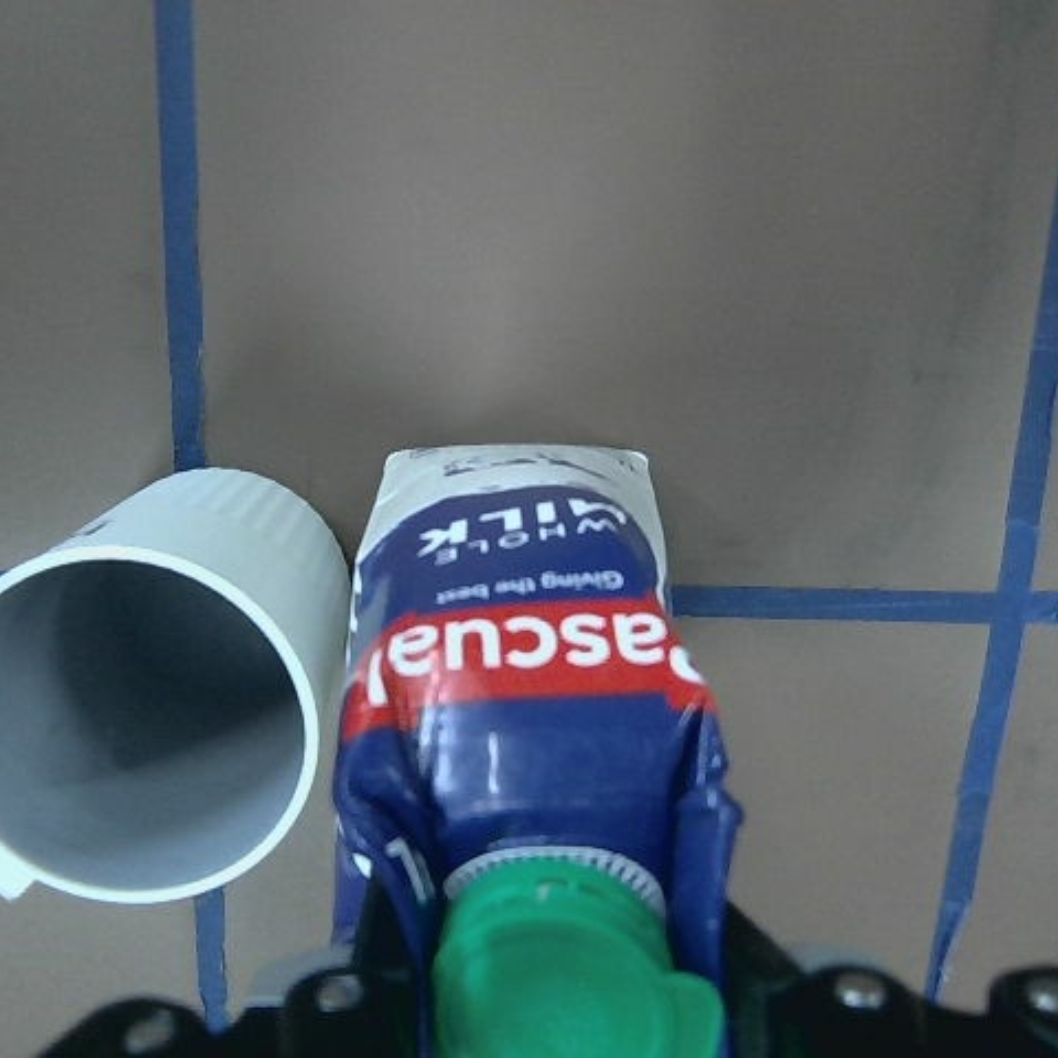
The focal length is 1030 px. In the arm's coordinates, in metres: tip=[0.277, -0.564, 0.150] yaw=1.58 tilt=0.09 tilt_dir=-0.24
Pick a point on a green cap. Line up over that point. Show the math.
Green cap: at (552, 968)
Spot straight below the gripper: (507, 619)
Gap right in the image ≈ 0.001 m
Gap up in the image ≈ 0.011 m (measured parallel to the ground, though from here the point appears below the landing spot)
Image right, in the arm's axes = (cos(yaw), sin(yaw)) = (cos(1.58), sin(1.58)) = (-0.009, 1.000)
Image up, in the arm's axes = (-sin(yaw), cos(yaw)) = (-1.000, -0.009)
Move = gap right * image right + gap up * image up = 0.001 * (-0.009, 1.000) + 0.011 * (-1.000, -0.009) = (-0.011, 0.001) m
Goal = tip + move = (0.277, -0.564) + (-0.011, 0.001) = (0.266, -0.563) m
Distance to move = sqrt((-0.011)^2 + 0.001^2) = 0.011 m
Already lined up (within 0.02 m)? 0.011 < 0.02, so yes
